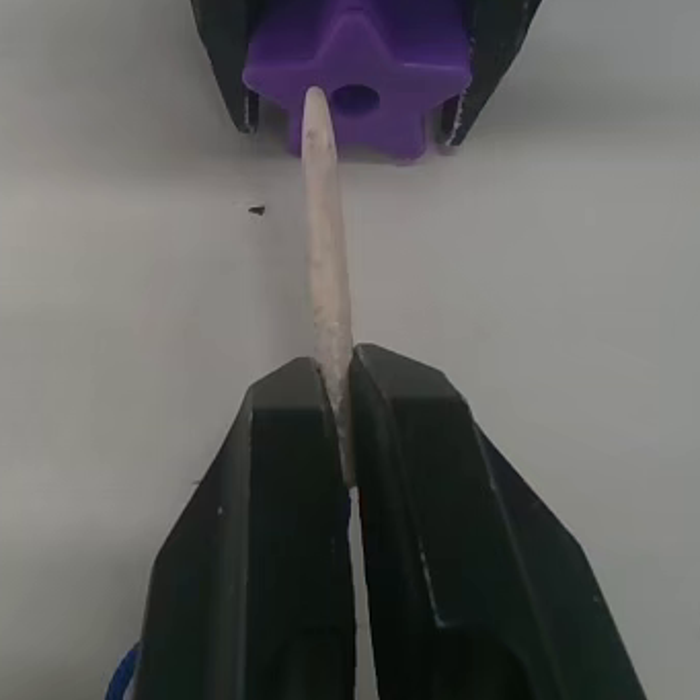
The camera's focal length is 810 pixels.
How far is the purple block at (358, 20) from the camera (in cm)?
11.4
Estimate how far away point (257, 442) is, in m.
0.07
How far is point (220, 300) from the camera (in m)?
0.12
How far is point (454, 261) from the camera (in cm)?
12.1
